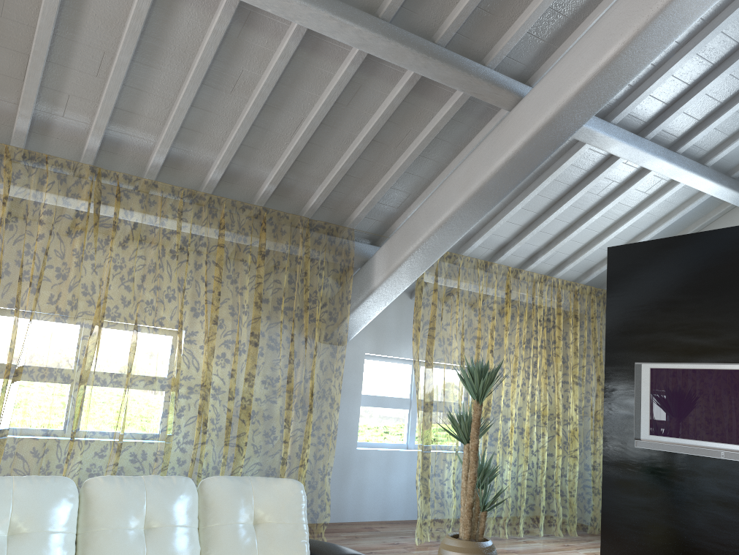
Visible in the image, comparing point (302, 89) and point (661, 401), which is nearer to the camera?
point (302, 89)

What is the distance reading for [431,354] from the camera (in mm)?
16605

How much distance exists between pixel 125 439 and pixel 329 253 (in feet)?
13.9

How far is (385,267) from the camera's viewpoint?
539 centimetres

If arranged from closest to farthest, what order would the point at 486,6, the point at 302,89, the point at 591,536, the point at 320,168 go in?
1. the point at 486,6
2. the point at 302,89
3. the point at 320,168
4. the point at 591,536

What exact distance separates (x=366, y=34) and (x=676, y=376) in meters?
3.25

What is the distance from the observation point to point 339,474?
6141 mm

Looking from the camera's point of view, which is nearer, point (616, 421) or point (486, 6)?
point (486, 6)

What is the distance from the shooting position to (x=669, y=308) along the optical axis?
4.92 m

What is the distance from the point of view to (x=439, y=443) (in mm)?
11683

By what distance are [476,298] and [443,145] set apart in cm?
808

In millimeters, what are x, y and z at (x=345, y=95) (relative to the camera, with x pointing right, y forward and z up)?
(-162, 4416, 1240)

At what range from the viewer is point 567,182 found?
5.65 metres

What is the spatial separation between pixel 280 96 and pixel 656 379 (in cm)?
342

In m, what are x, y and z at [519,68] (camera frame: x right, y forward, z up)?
(1.03, 4.47, 1.44)

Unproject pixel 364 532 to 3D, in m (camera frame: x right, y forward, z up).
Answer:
(-0.04, 5.75, -2.26)

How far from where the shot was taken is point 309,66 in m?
4.17

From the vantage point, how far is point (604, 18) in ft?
12.6

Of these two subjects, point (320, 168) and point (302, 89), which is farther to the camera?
point (320, 168)

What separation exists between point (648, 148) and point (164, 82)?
366cm

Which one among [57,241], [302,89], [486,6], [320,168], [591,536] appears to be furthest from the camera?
[57,241]

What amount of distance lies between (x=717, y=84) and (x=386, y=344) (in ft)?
12.0

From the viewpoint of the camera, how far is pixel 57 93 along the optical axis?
402 centimetres
